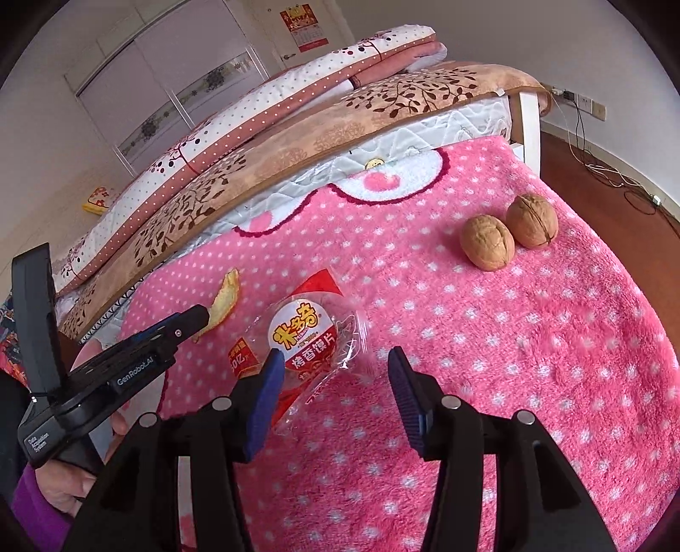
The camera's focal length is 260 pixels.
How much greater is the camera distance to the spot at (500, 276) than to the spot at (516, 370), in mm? 34 mm.
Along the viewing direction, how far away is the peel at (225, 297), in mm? 211 mm.
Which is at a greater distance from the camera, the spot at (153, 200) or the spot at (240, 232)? The spot at (153, 200).
